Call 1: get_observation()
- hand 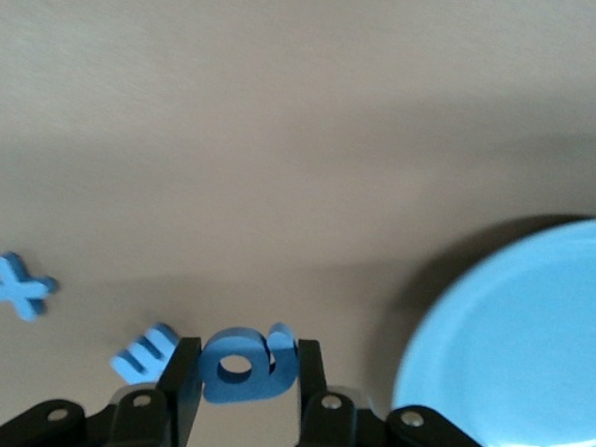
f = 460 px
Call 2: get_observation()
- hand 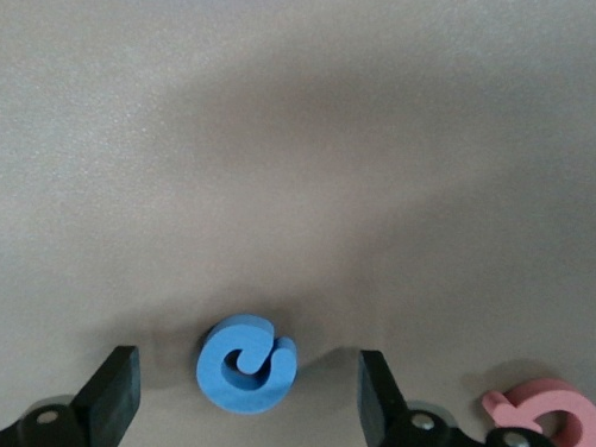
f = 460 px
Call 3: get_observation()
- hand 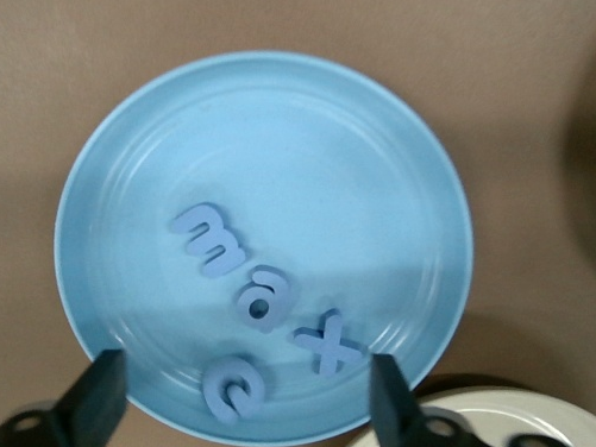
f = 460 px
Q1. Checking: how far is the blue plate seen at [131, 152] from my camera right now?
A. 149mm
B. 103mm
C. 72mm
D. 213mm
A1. D.

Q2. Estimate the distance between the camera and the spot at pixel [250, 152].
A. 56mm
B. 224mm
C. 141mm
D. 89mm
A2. B.

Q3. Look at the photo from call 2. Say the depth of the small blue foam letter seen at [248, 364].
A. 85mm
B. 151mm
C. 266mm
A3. B.

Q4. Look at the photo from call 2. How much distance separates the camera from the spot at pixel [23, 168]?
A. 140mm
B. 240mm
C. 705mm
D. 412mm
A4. A.

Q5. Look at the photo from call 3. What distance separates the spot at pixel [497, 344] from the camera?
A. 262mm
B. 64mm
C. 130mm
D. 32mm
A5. A.

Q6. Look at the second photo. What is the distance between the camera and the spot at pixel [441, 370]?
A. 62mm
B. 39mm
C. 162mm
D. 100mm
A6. C.

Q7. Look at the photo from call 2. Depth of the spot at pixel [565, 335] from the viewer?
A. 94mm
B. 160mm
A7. B.

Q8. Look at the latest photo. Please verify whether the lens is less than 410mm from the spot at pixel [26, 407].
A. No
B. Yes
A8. B.

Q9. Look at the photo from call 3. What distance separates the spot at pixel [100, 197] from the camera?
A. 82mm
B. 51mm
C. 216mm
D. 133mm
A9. C.

